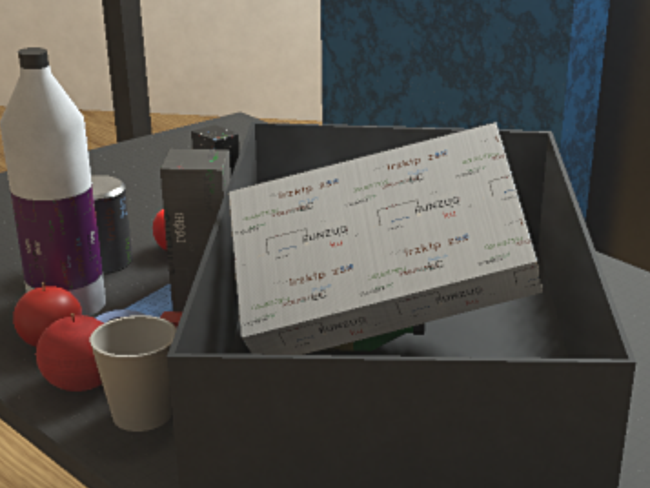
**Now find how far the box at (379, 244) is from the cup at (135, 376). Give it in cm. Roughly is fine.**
27 cm

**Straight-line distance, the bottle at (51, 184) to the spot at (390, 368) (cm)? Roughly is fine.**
52 cm

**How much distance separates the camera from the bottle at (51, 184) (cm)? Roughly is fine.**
128 cm

